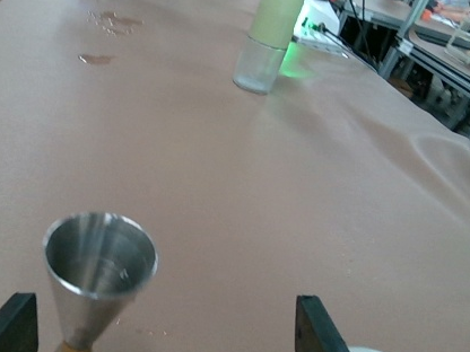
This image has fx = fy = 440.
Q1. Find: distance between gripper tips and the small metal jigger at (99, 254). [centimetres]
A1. around 4.7 centimetres

